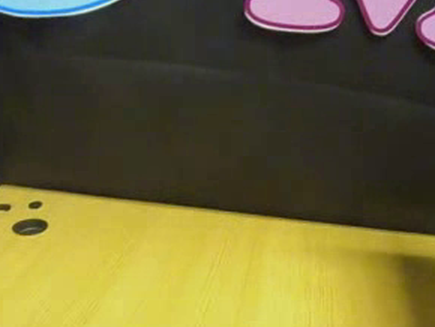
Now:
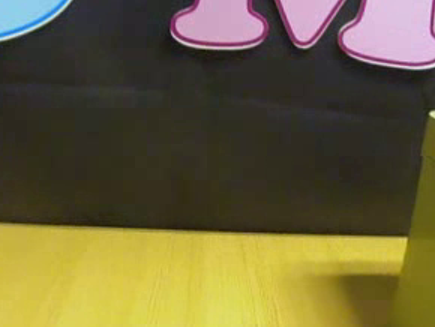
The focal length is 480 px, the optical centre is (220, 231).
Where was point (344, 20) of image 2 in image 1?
[422, 8]
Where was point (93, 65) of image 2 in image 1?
[168, 43]
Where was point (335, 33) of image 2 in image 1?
[413, 22]
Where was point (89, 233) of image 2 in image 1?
[156, 211]
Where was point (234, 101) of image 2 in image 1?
[310, 86]
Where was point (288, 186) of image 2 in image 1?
[361, 177]
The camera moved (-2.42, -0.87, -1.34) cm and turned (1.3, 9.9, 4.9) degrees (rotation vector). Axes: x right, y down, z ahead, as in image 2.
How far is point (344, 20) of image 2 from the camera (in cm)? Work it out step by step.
Same point in image 1: (422, 8)
Lens distortion: too large to triangulate
Depth by eye ≈ 54.3 cm
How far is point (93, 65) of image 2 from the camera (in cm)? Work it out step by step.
Same point in image 1: (168, 43)
Lens distortion: too large to triangulate
Depth by eye ≈ 56.6 cm
